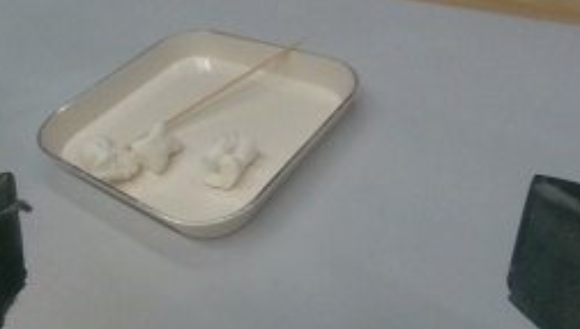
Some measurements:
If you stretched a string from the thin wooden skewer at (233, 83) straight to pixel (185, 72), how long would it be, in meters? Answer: approximately 0.041 meters
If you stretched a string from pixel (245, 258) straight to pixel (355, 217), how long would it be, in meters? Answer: approximately 0.055 meters
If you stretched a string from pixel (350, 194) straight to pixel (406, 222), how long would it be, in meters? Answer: approximately 0.029 meters
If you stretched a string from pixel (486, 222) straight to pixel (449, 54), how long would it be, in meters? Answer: approximately 0.143 meters
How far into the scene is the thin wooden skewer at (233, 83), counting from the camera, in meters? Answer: approximately 0.327 meters
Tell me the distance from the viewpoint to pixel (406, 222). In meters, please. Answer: approximately 0.235 meters
